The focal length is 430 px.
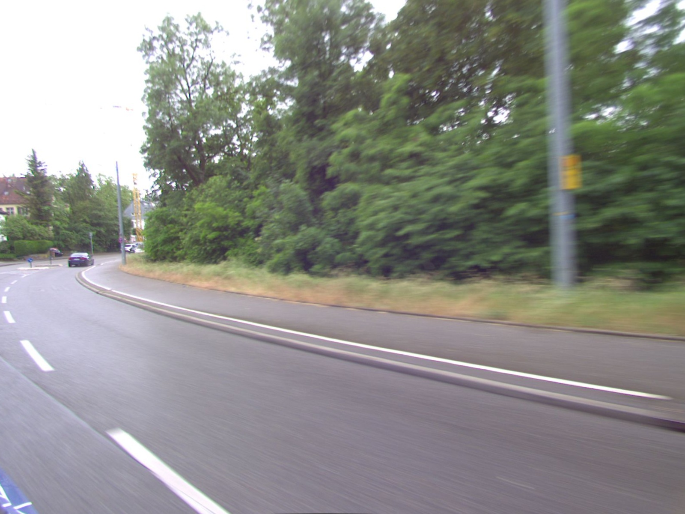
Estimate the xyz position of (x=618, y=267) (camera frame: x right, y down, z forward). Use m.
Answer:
(5.59, 0.21, 8.87)

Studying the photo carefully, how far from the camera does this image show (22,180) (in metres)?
75.4

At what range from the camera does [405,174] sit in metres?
12.8

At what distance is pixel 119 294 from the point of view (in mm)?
17211

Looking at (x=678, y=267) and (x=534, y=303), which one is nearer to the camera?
(x=534, y=303)

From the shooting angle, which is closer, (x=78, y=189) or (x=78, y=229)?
(x=78, y=229)

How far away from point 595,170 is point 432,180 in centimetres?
366

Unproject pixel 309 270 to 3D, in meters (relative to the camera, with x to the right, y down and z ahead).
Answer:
(-1.34, 0.51, 17.03)

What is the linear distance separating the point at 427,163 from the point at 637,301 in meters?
8.21

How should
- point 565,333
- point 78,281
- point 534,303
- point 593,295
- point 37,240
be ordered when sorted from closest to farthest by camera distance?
point 565,333, point 593,295, point 534,303, point 78,281, point 37,240

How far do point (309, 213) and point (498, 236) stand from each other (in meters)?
8.60

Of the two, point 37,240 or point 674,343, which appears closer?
point 674,343

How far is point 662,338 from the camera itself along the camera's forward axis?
20.1ft

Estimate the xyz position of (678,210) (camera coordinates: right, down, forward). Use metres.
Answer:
(6.67, -0.90, 8.73)

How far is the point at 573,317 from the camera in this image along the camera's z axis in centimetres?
719

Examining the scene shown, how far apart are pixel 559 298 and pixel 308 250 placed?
1027 centimetres

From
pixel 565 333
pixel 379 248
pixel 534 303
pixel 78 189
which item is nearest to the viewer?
pixel 565 333

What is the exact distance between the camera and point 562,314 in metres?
7.28

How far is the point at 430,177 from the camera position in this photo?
11578mm

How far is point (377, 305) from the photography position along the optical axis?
9993mm

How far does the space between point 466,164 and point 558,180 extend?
2609 millimetres

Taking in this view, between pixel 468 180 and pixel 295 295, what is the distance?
223 inches

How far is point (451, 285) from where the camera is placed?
958cm
